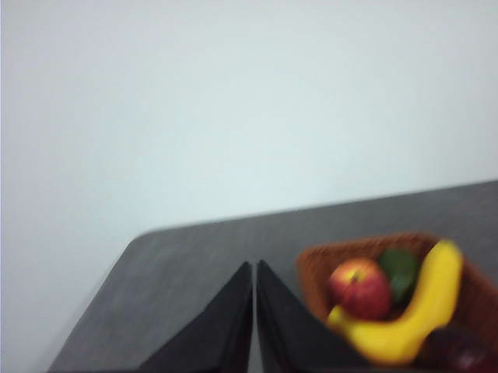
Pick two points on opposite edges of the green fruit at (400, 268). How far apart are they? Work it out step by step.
Physical size ~ 6.2 cm
Endpoints: (393, 248), (409, 294)
Size in pixels = sqrt((409 - 393)**2 + (294 - 248)**2) = 49 px
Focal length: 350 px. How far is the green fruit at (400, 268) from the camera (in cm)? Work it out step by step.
Distance from the camera = focal length * physical size / size in pixels = 350 * 6.2 / 49 = 44.3 cm
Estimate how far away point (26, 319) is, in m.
0.80
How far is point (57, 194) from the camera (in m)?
0.71
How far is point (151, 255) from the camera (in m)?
0.68
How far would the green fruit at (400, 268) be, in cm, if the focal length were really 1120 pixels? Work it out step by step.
Distance from the camera = focal length * physical size / size in pixels = 1120 * 6.2 / 49 = 141.7 cm
